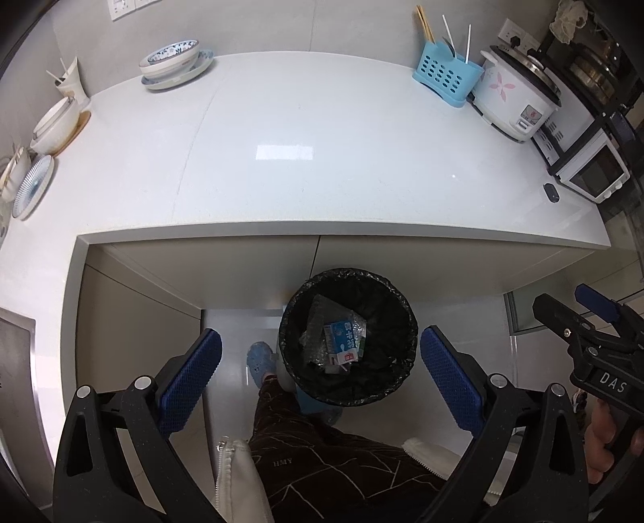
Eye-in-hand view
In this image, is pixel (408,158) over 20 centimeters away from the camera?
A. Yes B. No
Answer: A
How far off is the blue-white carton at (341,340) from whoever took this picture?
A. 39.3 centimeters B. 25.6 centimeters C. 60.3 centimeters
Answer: C
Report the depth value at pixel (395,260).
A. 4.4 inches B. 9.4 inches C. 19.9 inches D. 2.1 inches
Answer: C
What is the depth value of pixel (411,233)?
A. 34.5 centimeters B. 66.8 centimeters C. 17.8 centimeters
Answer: A
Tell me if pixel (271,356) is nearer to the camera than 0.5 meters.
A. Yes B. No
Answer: B
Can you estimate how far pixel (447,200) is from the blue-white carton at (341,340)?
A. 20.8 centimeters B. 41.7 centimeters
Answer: B
